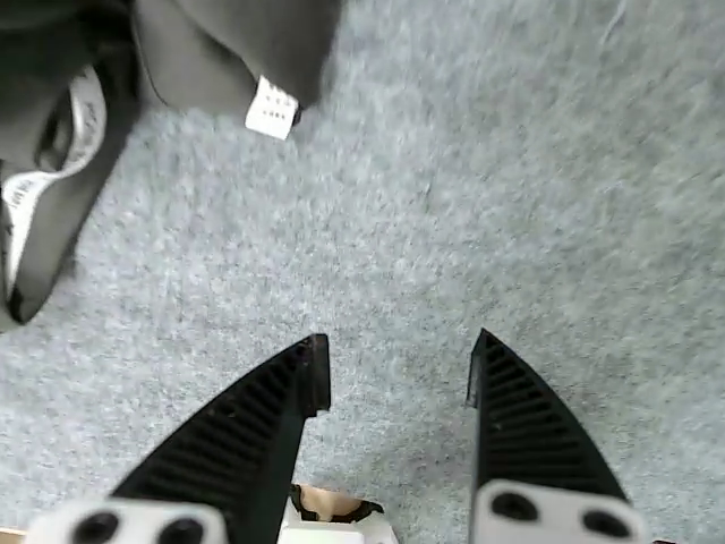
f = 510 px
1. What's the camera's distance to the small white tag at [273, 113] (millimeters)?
About 151 millimetres.
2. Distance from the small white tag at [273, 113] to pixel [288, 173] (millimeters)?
It comes to 35 millimetres.
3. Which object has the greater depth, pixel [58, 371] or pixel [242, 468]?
My answer is pixel [58, 371].
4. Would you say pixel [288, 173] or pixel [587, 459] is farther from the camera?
Pixel [288, 173] is the farther one.
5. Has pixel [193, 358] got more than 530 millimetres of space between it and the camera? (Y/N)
N
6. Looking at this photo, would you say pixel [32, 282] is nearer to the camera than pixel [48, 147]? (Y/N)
N
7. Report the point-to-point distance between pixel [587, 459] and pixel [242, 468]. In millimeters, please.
Close to 58 millimetres.
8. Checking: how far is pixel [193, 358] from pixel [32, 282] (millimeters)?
Just about 70 millimetres.
